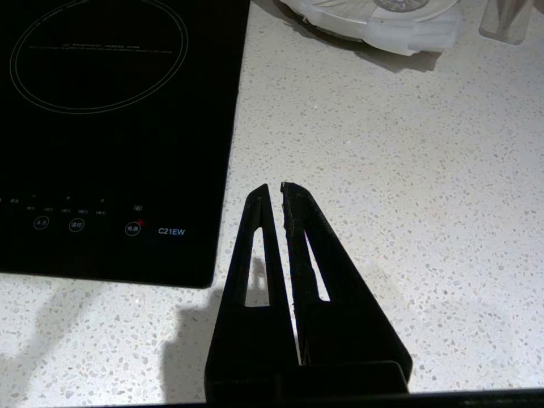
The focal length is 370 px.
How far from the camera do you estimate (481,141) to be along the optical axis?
1.138 ft

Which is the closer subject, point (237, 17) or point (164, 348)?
point (164, 348)

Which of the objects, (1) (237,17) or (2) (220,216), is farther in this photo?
(1) (237,17)

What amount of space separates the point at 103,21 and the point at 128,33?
0.123ft

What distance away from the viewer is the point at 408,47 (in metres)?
0.355

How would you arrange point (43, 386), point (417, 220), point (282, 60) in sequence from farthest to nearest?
point (282, 60) > point (417, 220) > point (43, 386)

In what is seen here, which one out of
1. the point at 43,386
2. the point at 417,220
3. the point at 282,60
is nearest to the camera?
the point at 43,386

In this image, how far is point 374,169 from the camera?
0.327 meters

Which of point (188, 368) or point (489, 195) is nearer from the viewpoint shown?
point (188, 368)

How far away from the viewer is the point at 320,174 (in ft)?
1.061

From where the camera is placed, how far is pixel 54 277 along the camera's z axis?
0.885 ft

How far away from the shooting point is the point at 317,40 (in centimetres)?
40.6

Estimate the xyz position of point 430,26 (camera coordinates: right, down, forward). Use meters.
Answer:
(0.153, -0.172, 0.360)

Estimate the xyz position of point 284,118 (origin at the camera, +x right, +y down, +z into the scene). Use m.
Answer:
(0.012, -0.082, 0.352)

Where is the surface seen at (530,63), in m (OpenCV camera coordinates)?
(0.273, -0.150, 0.400)

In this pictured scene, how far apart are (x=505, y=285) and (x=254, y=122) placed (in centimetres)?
24.5

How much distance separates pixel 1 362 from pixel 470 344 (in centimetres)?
32.5

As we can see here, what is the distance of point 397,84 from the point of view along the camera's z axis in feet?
1.242

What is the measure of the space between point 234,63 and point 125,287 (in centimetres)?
24.7

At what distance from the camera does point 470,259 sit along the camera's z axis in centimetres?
29.1

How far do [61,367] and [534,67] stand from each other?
1.694ft

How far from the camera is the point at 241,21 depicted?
413 mm

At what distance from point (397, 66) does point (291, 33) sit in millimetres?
121
